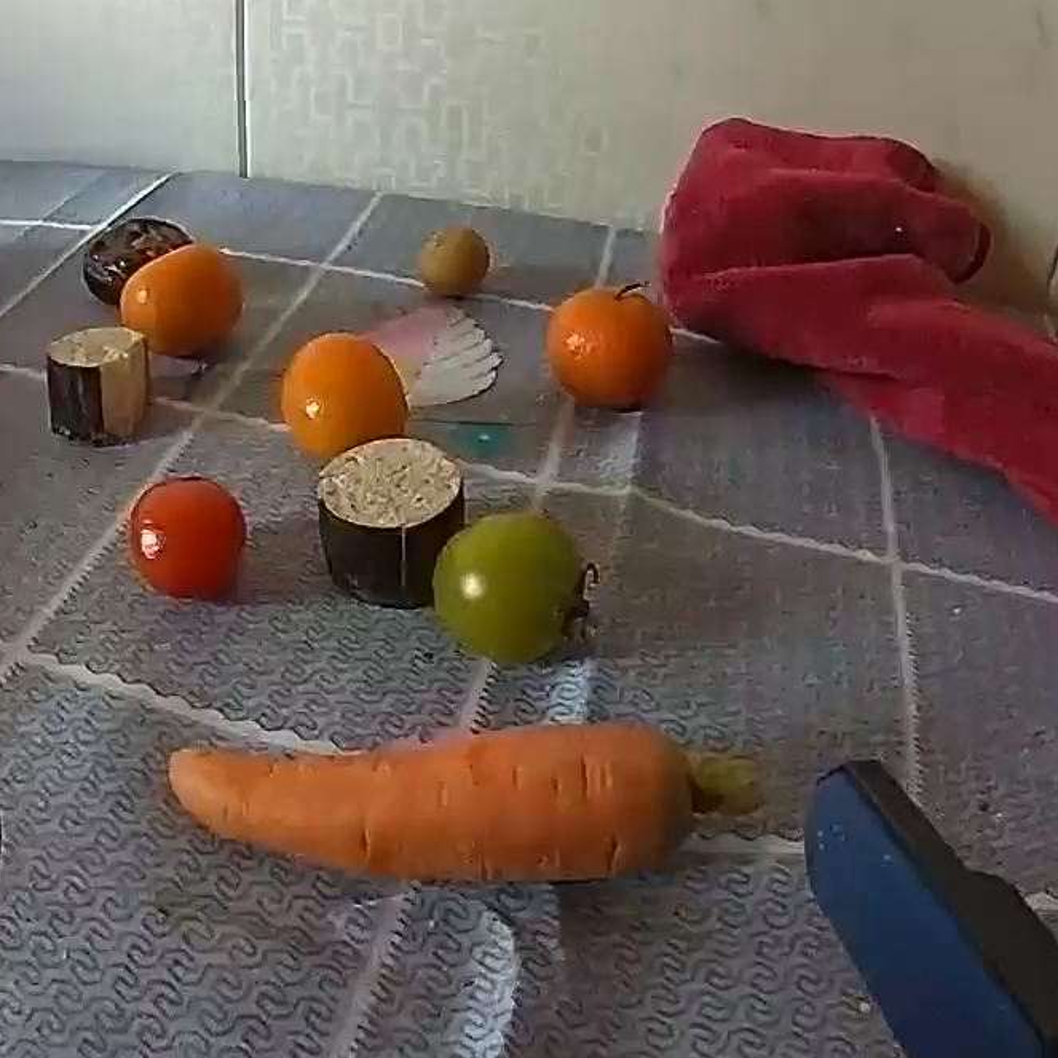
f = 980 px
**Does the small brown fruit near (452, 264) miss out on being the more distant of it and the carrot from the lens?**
no

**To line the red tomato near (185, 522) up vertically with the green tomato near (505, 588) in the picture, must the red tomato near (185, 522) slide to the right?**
yes

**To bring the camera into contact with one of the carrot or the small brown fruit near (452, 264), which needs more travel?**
the small brown fruit

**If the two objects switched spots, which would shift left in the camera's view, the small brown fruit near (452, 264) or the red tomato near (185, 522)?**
the small brown fruit

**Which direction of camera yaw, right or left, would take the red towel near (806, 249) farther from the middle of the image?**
left

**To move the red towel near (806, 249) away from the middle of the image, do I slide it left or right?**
right

